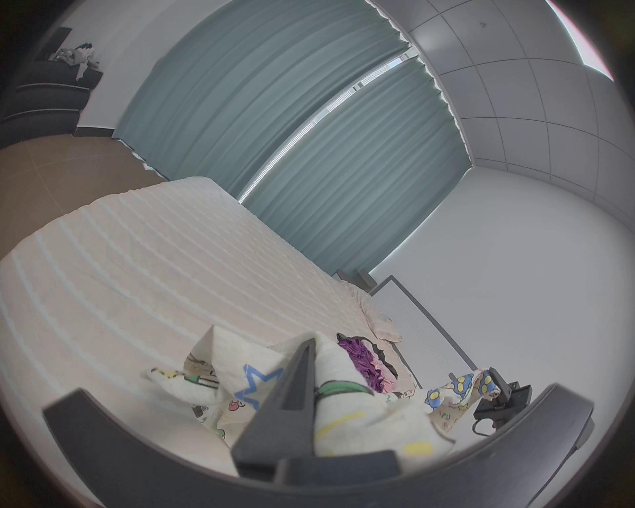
the surface at (472, 236) vs the surface at (209, 130) closest:
surface at (209, 130)
direct distance the surface at (209, 130)–the surface at (472, 236) (m):
2.73
the surface at (421, 273) distance to camera (m):
1.64
the surface at (438, 303) to the surface at (421, 273) straight line (m):
0.40
the surface at (271, 194) depth value (m):
1.52
the surface at (262, 155) to the surface at (453, 313) straight line (m):
2.15
the surface at (438, 303) distance from lens (m):
1.33
